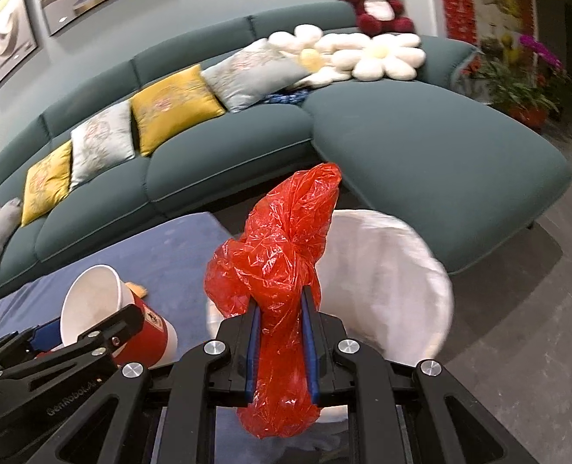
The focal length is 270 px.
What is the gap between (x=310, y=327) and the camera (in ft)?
0.303

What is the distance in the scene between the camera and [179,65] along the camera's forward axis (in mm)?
1221

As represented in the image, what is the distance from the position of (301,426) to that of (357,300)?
311mm

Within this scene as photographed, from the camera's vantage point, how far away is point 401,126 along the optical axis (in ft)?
2.430

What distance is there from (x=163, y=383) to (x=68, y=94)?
1889 millimetres

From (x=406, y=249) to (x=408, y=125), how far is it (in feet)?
2.034

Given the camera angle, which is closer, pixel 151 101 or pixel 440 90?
pixel 440 90

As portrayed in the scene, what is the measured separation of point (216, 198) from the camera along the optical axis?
3.530 ft

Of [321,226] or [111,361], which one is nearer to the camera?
[111,361]

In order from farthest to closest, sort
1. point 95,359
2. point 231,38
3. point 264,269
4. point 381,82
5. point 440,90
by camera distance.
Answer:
point 231,38 > point 381,82 > point 440,90 > point 264,269 > point 95,359

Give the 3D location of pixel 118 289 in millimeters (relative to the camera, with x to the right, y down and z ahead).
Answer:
(-116, 40, 158)

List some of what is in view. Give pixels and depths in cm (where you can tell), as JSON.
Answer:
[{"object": "grey floor", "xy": [540, 351]}, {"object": "crumpled red plastic bag", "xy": [284, 255], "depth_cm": 12.8}, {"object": "white-lined trash bin", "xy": [388, 285], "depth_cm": 34.1}]

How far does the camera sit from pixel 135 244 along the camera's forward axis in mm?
542

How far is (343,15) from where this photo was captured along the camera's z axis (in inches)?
50.10

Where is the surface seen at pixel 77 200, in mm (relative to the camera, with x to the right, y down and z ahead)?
(-964, -146, 970)

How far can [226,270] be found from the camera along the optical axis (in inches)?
5.28

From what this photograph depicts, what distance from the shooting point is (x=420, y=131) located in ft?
2.293

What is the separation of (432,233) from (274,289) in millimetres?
486
